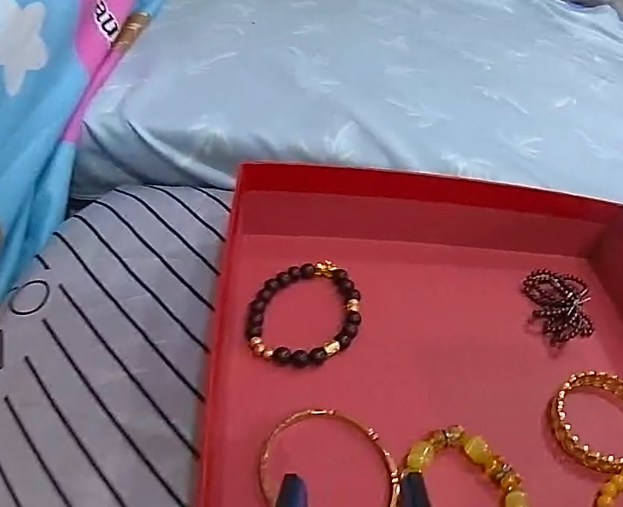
| estimated depth of the gold cuff located at (603, 425) | 219 millimetres. |
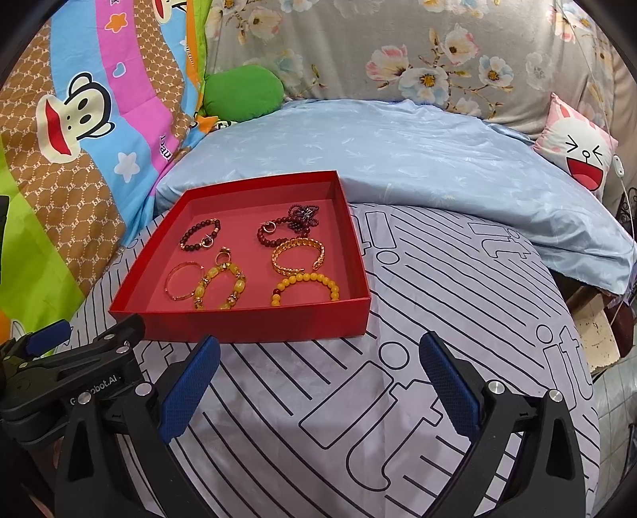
| estimated depth of the point at (334, 118) | 683 millimetres. |
